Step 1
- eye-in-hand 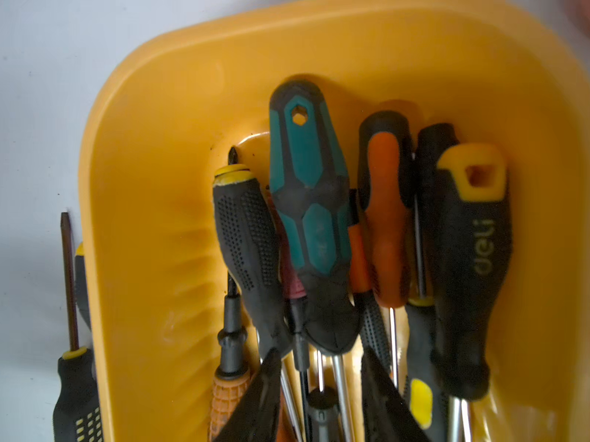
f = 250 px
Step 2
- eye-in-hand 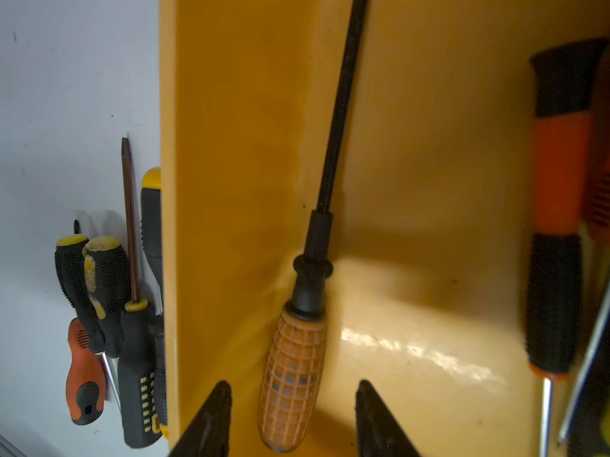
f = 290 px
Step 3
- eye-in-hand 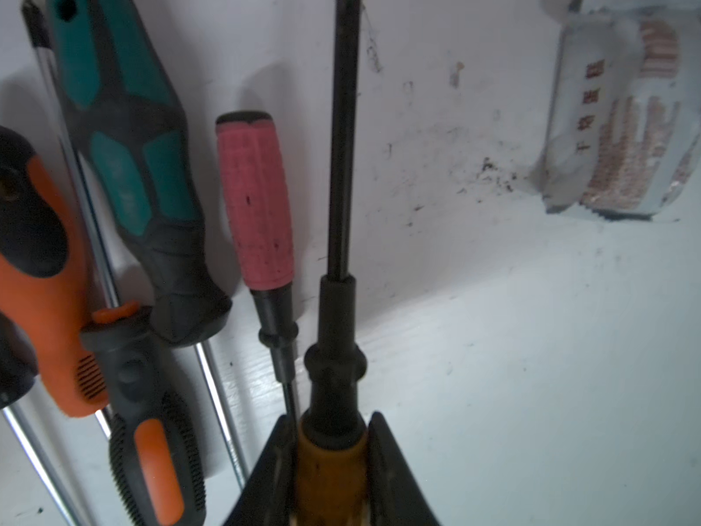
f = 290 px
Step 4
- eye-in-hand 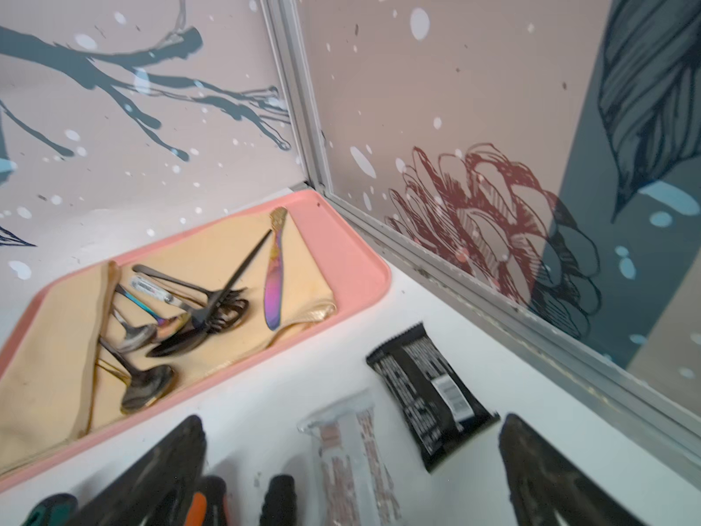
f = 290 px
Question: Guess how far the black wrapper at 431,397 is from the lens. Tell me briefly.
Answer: Maybe 19.7 centimetres.

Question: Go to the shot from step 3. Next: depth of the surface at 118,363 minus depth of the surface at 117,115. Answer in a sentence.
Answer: The surface at 118,363 is 2.4 centimetres farther back.

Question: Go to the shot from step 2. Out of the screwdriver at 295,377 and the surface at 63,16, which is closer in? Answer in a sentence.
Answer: It's the screwdriver at 295,377.

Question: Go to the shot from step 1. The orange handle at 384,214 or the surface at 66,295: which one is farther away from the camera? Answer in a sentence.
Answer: The surface at 66,295 is the more distant one.

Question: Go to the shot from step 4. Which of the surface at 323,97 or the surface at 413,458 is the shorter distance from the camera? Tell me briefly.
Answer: Looks like the surface at 413,458.

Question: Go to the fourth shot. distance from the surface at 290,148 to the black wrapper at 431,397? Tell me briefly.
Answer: About 50.5 centimetres apart.

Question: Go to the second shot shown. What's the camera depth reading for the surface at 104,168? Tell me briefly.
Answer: 18.1 centimetres or so.

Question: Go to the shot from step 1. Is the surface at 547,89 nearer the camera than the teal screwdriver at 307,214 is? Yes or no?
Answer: Yes

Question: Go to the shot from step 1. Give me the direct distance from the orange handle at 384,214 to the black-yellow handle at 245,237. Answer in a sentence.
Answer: That's roughly 6.0 centimetres.

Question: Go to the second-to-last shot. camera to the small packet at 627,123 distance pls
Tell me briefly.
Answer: Looks like 10.3 centimetres.

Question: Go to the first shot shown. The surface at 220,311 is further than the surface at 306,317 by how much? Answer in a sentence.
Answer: That's about 4.7 centimetres.

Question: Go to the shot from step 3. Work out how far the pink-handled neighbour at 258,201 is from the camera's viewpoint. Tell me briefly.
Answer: Close to 9.3 centimetres.

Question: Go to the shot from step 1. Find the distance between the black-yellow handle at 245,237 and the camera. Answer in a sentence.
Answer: Its depth is about 10.4 centimetres.

